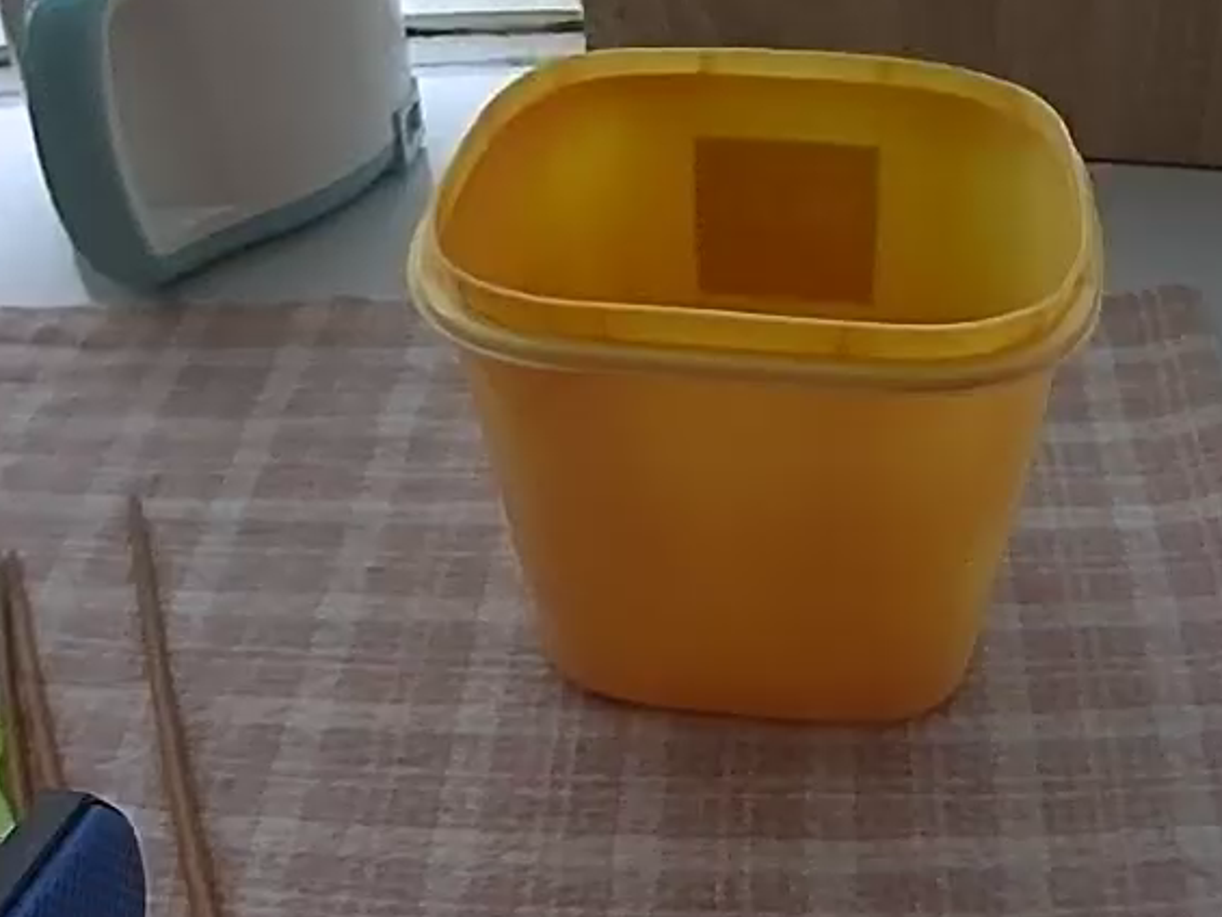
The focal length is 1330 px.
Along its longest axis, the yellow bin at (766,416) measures 17.2 cm.
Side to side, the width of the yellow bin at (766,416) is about 11.9 cm.
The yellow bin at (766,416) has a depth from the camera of 26.2 cm.
